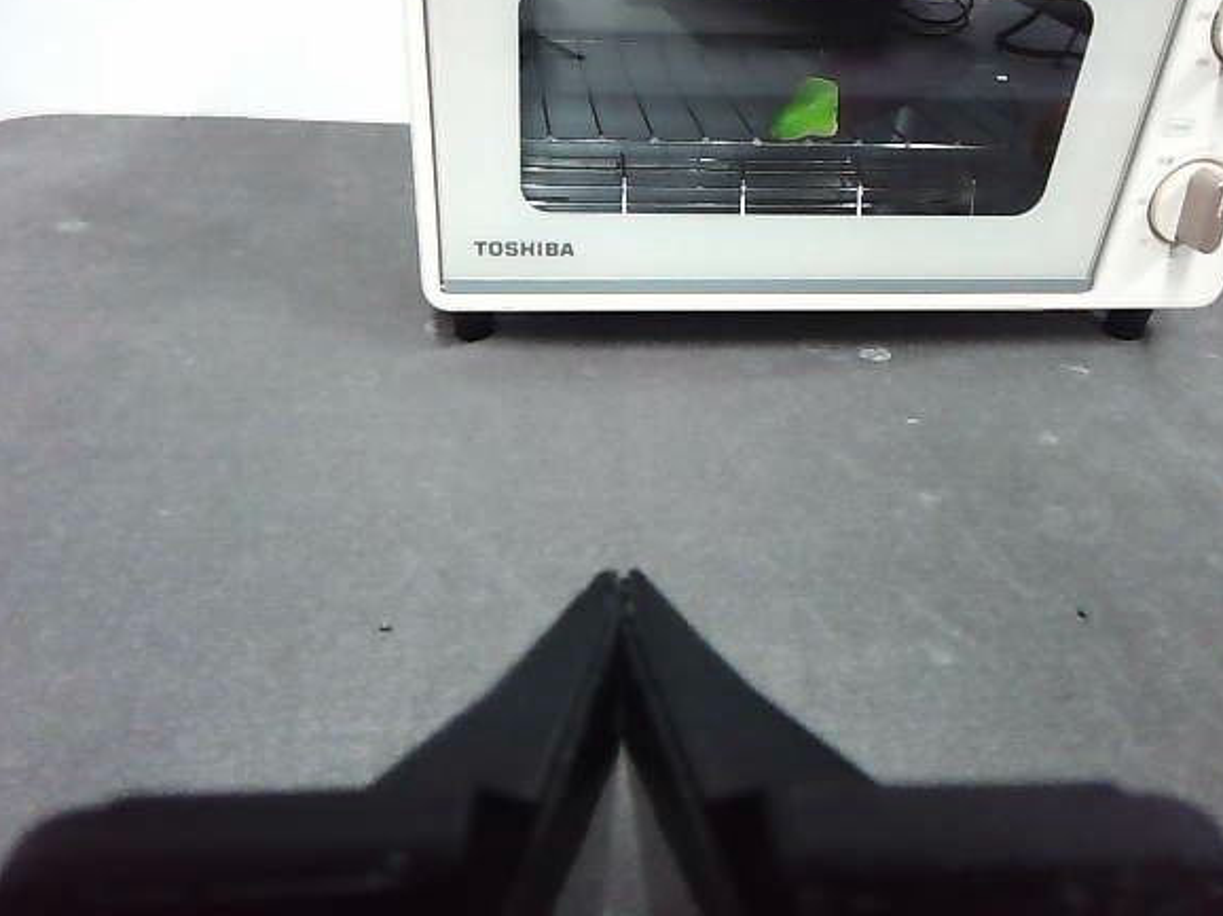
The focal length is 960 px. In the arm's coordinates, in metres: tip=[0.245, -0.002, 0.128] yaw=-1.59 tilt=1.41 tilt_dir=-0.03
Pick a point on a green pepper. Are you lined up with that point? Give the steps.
Green pepper: at (809, 106)
Going straight down, the gripper lands: below the image
Offset right in the image ≈ 0.076 m
Offset up in the image ≈ 0.302 m
Image right, in the arm's axes = (cos(yaw), sin(yaw)) = (cos(-1.59), sin(-1.59)) = (-0.019, -1.000)
Image up, in the arm's axes = (-sin(yaw), cos(yaw)) = (1.000, -0.019)
Move = offset right × image right + offset up × image up = 0.076 × (-0.019, -1.000) + 0.302 × (1.000, -0.019) = (0.301, -0.082) m
Target = tip + move = (0.245, -0.002) + (0.301, -0.082) = (0.546, -0.084) m
Distance to move = √(0.301² + (-0.082)²) = 0.312 m
Lined up (within 0.02 m)? 0.312 ≥ 0.02, so no
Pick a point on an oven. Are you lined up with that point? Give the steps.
Oven: at (453, 111)
Going straight down, the gripper lands: below the image
Offset right in the image ≈ -0.062 m
Offset up in the image ≈ 0.280 m
Image right, in the arm's axes = (cos(yaw), sin(yaw)) = (cos(-1.59), sin(-1.59)) = (-0.019, -1.000)
Image up, in the arm's axes = (-sin(yaw), cos(yaw)) = (1.000, -0.019)
Move = offset right × image right + offset up × image up = -0.062 × (-0.019, -1.000) + 0.280 × (1.000, -0.019) = (0.281, 0.057) m
Target = tip + move = (0.245, -0.002) + (0.281, 0.057) = (0.526, 0.055) m
Distance to move = √(0.281² + 0.057²) = 0.287 m
Lined up (within 0.02 m)? 0.287 ≥ 0.02, so no
